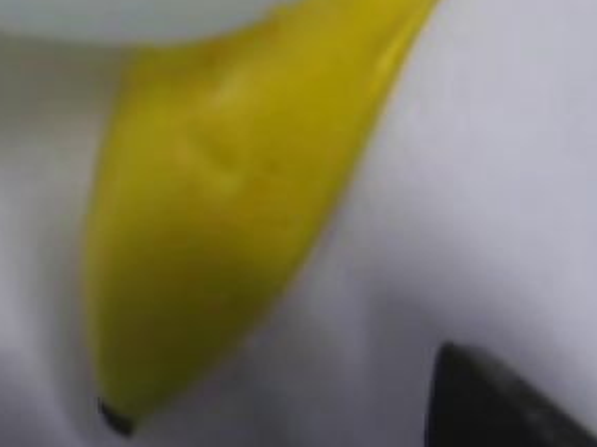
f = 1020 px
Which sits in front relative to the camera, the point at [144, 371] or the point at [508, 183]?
point at [144, 371]
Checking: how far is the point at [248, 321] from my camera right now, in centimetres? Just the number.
14.1
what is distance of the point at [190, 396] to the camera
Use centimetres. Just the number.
15.6
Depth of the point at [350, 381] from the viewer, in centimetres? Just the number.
16.0
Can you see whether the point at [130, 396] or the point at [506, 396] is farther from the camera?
point at [130, 396]
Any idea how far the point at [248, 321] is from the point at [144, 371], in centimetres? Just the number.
1.6
